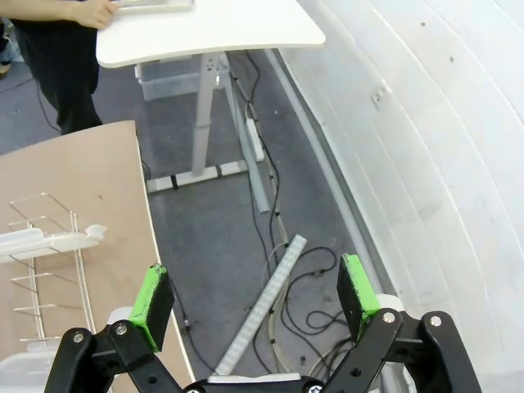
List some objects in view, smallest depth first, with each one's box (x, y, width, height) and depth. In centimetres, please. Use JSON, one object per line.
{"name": "white wire dish rack", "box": [0, 193, 106, 155], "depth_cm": 38.6}
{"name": "white standing desk", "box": [97, 0, 228, 211], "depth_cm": 64.2}
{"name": "black cable", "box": [311, 338, 40, 40], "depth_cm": 127.0}
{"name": "white power strip", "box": [215, 235, 92, 140], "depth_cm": 134.0}
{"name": "black cable", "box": [141, 159, 10, 22], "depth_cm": 141.0}
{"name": "clear plastic bin", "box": [135, 54, 94, 48], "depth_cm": 149.7}
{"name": "white power strip", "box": [246, 118, 18, 44], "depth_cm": 156.0}

